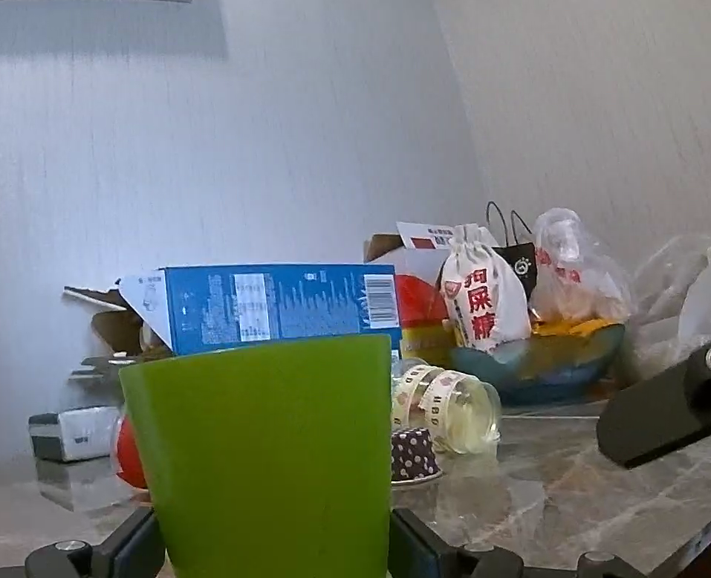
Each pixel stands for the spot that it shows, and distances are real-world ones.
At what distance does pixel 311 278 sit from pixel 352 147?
518mm

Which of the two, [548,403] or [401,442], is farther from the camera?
[548,403]

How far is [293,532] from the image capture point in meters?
0.11

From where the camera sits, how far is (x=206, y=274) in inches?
23.60

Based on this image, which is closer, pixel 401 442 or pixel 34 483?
pixel 401 442

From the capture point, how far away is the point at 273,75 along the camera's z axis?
1.04m

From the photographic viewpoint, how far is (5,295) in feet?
2.29

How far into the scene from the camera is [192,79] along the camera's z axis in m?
0.94

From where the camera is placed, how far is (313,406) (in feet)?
0.37

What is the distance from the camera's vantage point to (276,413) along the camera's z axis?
0.11 m

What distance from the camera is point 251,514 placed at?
0.11m

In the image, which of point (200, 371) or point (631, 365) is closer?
point (200, 371)

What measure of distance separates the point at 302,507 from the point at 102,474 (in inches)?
17.36

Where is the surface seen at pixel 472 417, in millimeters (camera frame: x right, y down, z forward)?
(85, 89, 386)

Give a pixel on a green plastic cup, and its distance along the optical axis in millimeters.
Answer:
(270, 499), 111 millimeters

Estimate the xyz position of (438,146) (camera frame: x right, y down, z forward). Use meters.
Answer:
(0.196, -0.331, 1.250)

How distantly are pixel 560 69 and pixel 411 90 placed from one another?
35.0 centimetres

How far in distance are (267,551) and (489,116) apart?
4.281 ft
